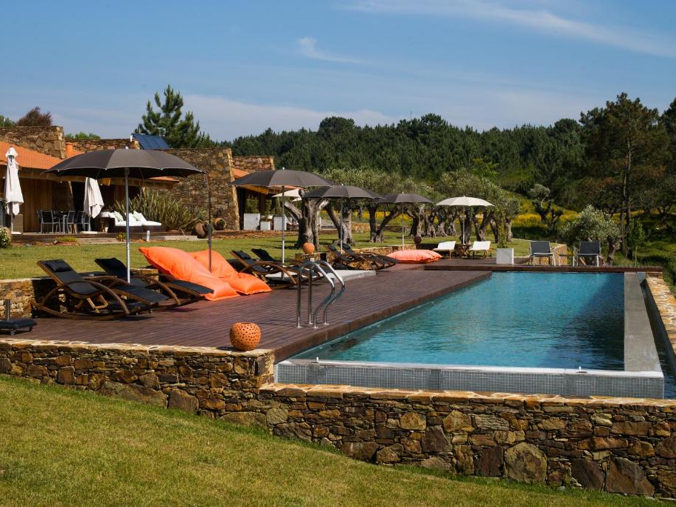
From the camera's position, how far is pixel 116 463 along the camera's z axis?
15.7 ft

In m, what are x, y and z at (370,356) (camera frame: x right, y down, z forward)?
(0.35, 1.12, 8.13)

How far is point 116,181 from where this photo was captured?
78.3 ft

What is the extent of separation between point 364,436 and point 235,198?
91.8ft

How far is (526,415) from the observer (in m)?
5.49

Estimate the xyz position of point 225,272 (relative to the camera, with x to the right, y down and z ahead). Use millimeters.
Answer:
(-1876, 316, 12613)

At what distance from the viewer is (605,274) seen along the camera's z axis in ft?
59.7

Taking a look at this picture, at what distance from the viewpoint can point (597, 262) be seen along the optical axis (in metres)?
20.5

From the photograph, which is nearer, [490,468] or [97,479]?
[97,479]

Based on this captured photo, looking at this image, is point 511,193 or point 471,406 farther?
point 511,193

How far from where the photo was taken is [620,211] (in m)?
56.3

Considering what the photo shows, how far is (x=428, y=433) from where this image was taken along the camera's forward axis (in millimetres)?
5695

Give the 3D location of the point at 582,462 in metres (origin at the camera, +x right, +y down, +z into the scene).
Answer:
(1.76, 1.50, 5.41)

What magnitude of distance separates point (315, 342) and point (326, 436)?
202 cm

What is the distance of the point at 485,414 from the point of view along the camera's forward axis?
5583 millimetres

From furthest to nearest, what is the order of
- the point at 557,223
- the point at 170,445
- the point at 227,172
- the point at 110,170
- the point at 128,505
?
1. the point at 557,223
2. the point at 227,172
3. the point at 110,170
4. the point at 170,445
5. the point at 128,505

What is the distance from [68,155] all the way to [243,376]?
1037 inches

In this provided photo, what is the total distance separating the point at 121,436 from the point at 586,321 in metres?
7.72

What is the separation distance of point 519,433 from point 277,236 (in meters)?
24.4

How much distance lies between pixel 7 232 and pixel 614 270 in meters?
14.6

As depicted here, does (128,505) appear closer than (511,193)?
Yes

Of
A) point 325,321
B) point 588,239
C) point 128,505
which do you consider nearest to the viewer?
point 128,505

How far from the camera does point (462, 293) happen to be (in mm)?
14658
